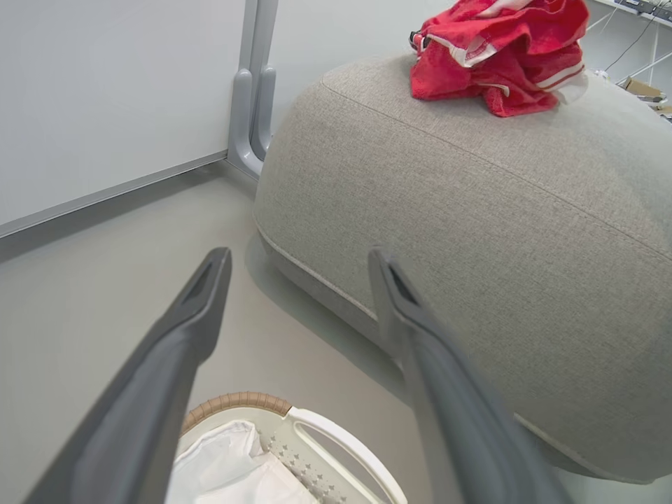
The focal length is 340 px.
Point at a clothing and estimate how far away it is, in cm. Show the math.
Position in the image: (493, 62)
Opposite edges: (417, 58), (582, 58)
Size in pixels = 582 − 417 = 165 px
True size ≈ 15.1 cm
Depth = focal length × true size / size in pixels = 340 × 15.1 / 165 = 31.1 cm
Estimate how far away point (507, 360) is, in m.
0.334
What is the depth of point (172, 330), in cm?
7.3
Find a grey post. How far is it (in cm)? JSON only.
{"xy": [252, 105], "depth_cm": 68.8}
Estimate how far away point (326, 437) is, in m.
0.264
